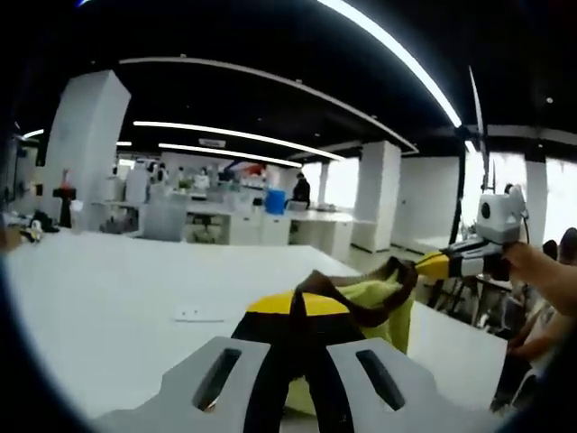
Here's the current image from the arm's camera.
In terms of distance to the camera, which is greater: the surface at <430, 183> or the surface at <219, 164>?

surface at <219, 164>

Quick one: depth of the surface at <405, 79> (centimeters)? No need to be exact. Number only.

187

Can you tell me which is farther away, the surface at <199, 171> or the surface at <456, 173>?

surface at <199, 171>

